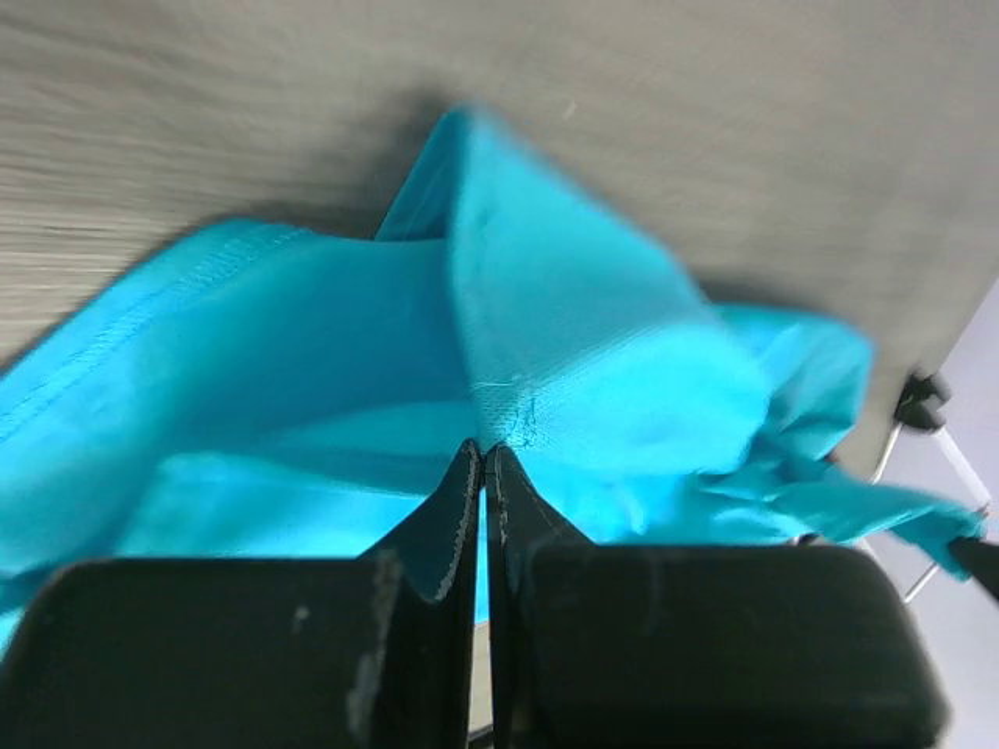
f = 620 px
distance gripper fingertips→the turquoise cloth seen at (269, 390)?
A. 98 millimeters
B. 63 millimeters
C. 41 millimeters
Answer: A.
